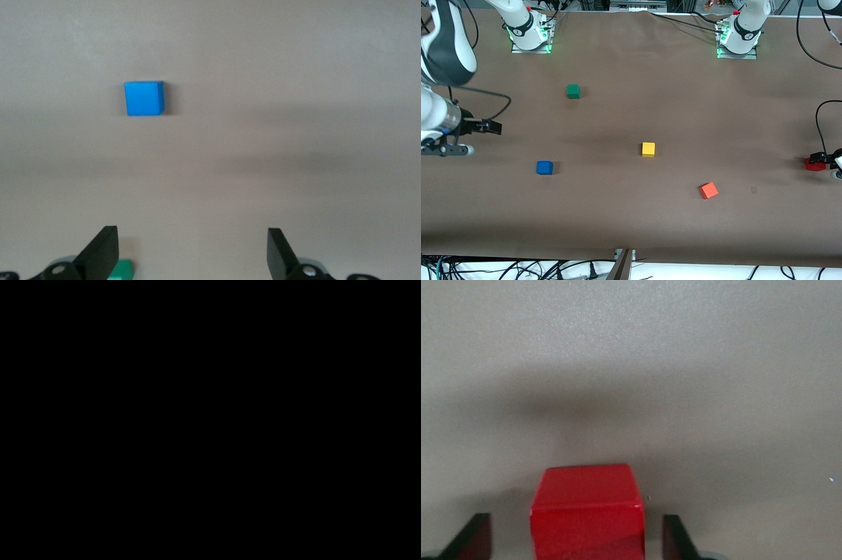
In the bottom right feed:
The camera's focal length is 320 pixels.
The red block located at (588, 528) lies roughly 37 millimeters from the fingertips.
